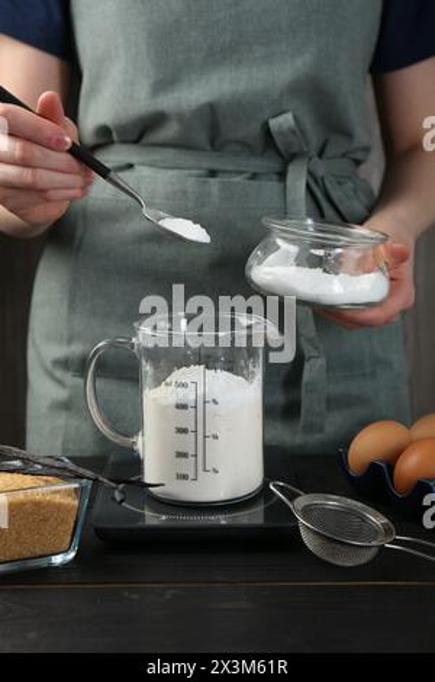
d(the glass jar at (321, 263), the glass measuring cup at (195, 405)) ... 0.2 m
the black kitchen scale at (190, 517) ↔ pixel (341, 214) distance ... 0.5 m
the black kitchen scale at (190, 517) camera range ... 1.1 m
depth of pixel (141, 81) ... 1.3 m
distance camera to pixel (334, 6) ... 1.3 m
the brown egg at (377, 444) depth ... 1.2 m
